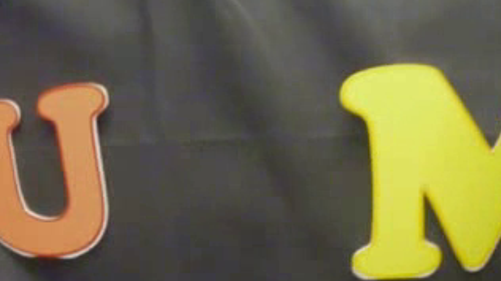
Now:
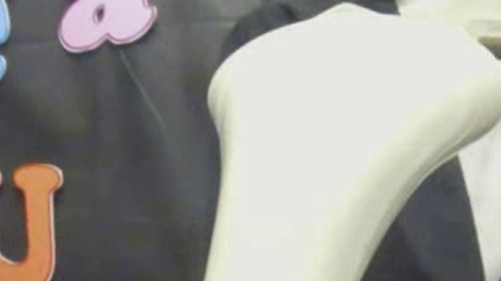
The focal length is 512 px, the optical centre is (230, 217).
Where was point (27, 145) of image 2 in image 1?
[50, 68]
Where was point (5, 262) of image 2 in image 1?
[38, 219]
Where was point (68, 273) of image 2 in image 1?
[129, 220]
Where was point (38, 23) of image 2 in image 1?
out of view
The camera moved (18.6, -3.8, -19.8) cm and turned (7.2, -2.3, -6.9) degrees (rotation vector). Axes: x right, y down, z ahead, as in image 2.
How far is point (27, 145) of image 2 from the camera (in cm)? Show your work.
Same point in image 1: (50, 68)
Lens distortion: too large to triangulate
Depth ≈ 92.2 cm
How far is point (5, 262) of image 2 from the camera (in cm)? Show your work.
Same point in image 1: (38, 219)
Lens distortion: too large to triangulate
Depth ≈ 96.7 cm
